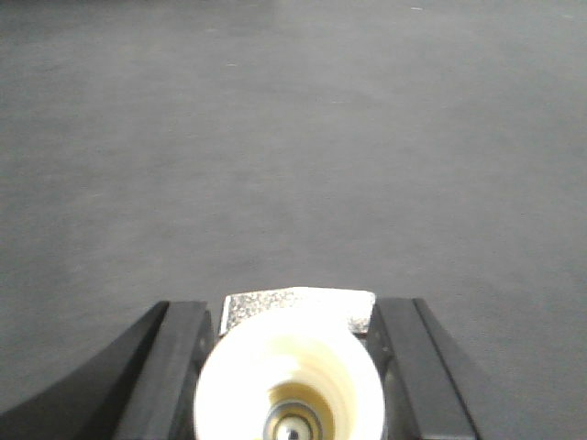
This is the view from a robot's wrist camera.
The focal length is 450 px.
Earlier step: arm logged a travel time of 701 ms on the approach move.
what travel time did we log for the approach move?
701 ms
Can you tell how far the spot at (275, 138) is from the camera? Tell me briefly.
It's roughly 0.556m from the lens.
What's the front-to-back distance from the spot at (289, 377) to the point at (249, 43), relative to the camera? Tell me briefly.
About 0.609m further away.
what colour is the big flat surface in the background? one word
Grey
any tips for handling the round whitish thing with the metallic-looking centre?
Gently, don't squeeze too hard
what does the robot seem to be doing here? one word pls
Grasping
